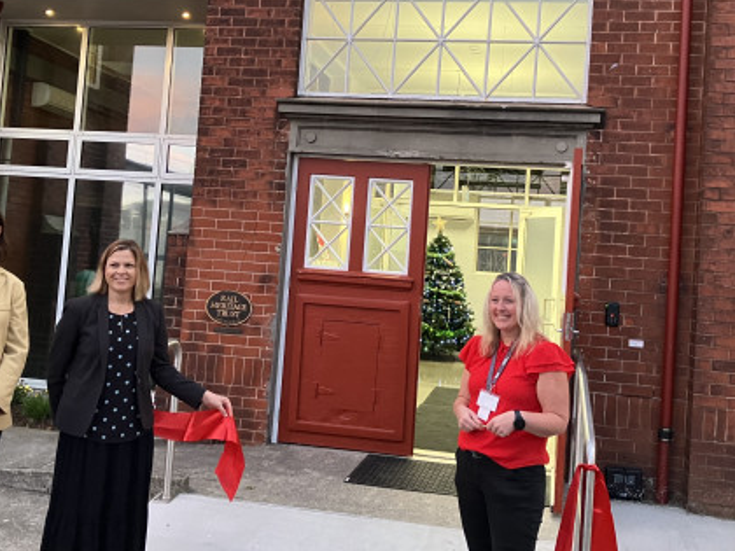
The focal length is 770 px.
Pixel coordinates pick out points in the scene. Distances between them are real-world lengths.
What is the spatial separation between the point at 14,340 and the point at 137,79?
17.3 ft

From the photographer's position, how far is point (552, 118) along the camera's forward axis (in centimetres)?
588

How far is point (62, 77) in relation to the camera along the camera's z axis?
8209mm

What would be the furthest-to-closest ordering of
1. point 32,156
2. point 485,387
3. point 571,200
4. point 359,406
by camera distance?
point 32,156, point 359,406, point 571,200, point 485,387

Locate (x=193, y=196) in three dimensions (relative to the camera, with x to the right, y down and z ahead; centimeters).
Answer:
(-150, -68, 658)

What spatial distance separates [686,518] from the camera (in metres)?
5.42

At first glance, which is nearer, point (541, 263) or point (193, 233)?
point (193, 233)

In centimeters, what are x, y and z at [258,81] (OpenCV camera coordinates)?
(-94, -166, 648)

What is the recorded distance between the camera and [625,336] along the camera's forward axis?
5.83 meters

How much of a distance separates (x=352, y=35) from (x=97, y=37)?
3338 mm

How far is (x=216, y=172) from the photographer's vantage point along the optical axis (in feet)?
21.5

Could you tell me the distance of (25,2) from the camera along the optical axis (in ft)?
25.3

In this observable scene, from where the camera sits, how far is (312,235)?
6.53 m

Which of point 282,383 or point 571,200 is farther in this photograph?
point 282,383

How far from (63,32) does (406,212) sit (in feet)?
15.0

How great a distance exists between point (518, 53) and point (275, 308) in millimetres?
2909

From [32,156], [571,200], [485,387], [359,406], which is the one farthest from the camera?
[32,156]

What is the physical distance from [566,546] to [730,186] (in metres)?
3.34

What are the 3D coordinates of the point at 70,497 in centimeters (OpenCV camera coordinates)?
(-129, 96, 339)

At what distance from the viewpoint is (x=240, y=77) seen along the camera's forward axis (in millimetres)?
6508

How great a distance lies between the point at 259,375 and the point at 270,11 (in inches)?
122

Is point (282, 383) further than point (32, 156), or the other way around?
point (32, 156)

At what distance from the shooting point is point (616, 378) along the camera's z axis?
5.82 m
